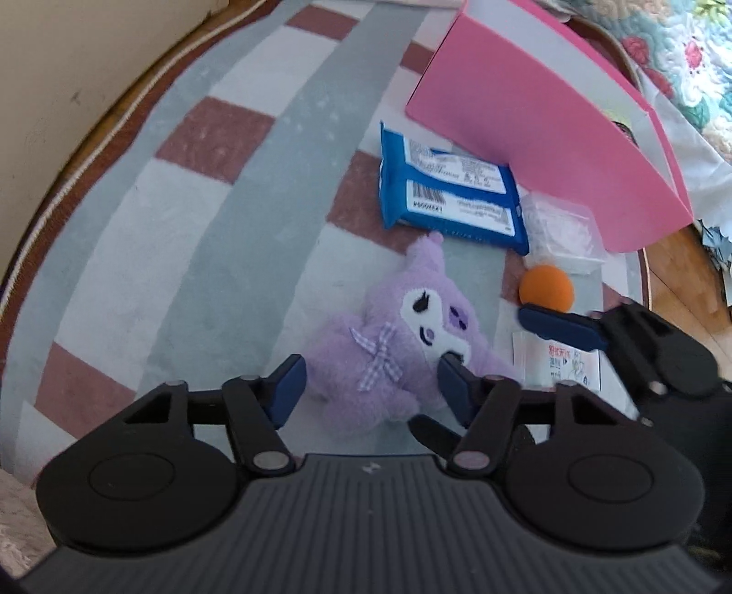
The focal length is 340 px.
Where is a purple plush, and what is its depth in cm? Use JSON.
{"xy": [372, 366], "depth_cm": 15.7}
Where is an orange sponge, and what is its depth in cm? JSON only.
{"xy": [545, 285], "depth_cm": 21.5}
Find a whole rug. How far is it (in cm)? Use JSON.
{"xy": [199, 250], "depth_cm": 17.9}
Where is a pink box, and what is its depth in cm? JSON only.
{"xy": [512, 85], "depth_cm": 19.9}
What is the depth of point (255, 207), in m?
0.20
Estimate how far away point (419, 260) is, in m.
0.20
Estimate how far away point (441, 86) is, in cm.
22.4
